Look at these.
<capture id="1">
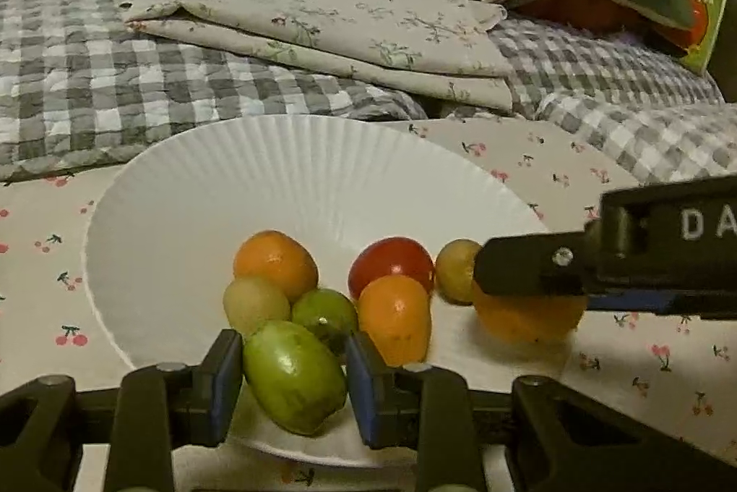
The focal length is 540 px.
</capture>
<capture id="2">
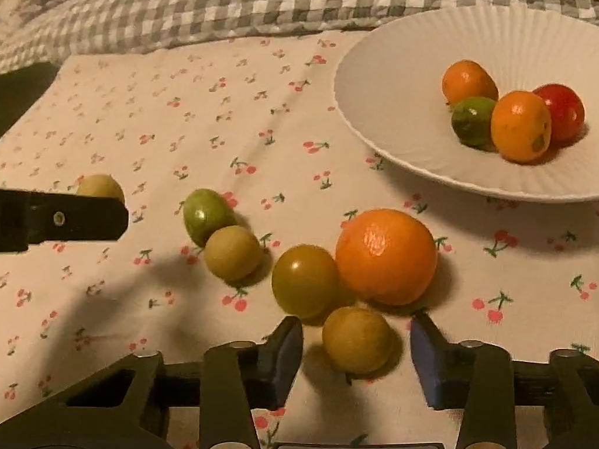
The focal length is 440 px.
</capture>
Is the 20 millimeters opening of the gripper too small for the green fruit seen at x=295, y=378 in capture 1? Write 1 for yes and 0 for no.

1

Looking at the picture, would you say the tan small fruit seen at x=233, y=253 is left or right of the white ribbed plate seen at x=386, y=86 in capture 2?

left

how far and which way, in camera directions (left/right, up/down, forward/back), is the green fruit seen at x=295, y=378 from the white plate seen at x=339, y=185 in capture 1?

left: 24 millimeters, down: 60 millimeters, back: 153 millimeters

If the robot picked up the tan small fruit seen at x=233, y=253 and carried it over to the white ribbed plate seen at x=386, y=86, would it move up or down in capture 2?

up

